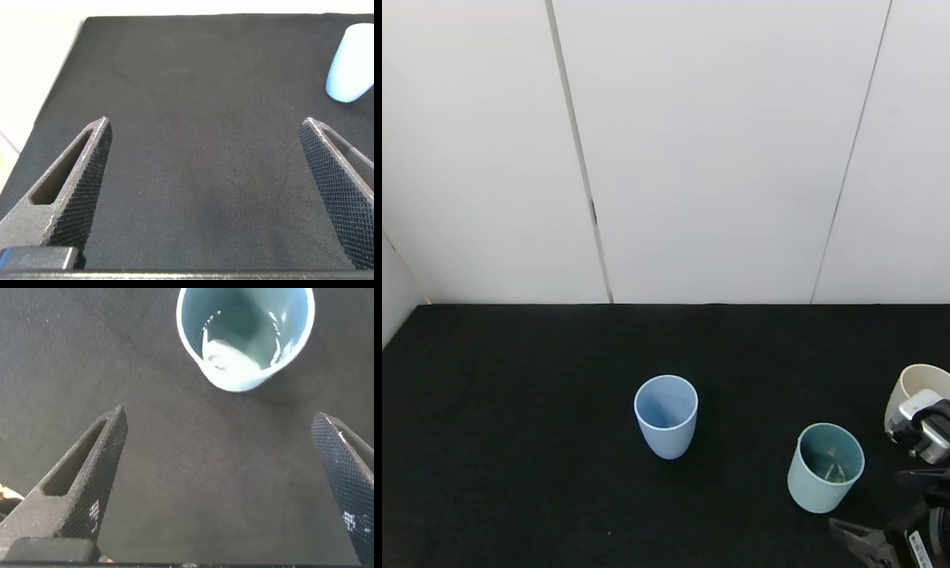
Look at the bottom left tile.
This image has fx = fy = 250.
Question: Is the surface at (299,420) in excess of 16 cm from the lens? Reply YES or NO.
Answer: YES

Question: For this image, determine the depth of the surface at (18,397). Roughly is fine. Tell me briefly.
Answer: The distance between the lens and the surface at (18,397) is 26 cm.

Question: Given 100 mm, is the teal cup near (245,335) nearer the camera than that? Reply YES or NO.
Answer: NO

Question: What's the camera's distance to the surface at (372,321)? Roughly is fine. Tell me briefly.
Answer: The depth of the surface at (372,321) is 21 cm.

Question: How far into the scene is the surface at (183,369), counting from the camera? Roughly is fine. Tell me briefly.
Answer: The estimated depth of the surface at (183,369) from the camera is 24 cm.

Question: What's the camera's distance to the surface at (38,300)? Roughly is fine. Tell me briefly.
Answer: The z-distance from the camera to the surface at (38,300) is 26 cm.

